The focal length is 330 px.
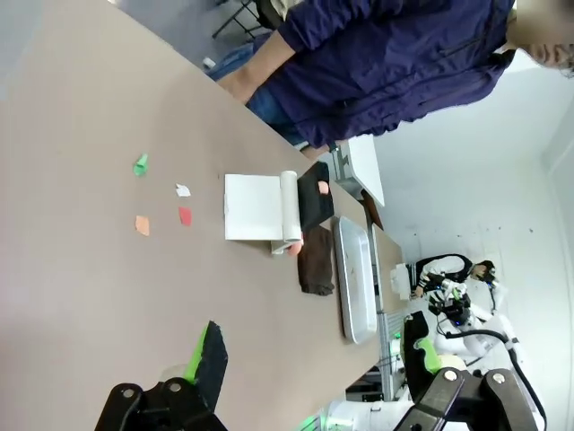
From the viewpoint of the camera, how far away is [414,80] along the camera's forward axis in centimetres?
63.6

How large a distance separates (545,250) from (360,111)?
357.3 centimetres

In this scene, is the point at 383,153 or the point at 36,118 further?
the point at 383,153

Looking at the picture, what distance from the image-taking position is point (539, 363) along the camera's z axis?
8.663 ft

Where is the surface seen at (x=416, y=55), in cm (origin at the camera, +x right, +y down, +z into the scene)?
(27.4, -35.0, 59.4)

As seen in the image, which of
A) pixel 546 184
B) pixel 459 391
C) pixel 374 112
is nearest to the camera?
pixel 459 391

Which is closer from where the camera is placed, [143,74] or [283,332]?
[143,74]

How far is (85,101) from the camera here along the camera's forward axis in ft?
0.929

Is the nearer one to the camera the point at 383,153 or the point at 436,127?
the point at 436,127

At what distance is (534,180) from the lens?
3074mm

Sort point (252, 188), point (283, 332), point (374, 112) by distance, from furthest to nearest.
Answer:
point (374, 112)
point (283, 332)
point (252, 188)

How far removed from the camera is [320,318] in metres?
0.706

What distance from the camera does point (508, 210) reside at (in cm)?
321.5

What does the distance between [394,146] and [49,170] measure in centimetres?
342.1

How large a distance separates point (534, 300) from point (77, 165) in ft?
13.343

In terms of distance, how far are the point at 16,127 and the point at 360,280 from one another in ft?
3.263

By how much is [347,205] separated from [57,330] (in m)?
0.942

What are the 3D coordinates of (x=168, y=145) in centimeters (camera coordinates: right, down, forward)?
(-15.2, -9.5, 39.1)

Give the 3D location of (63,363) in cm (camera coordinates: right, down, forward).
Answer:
(-19.5, 12.4, 21.7)

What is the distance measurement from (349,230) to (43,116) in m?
0.907

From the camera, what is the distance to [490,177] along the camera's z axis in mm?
3393

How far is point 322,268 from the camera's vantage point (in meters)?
0.731

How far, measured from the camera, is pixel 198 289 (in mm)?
396
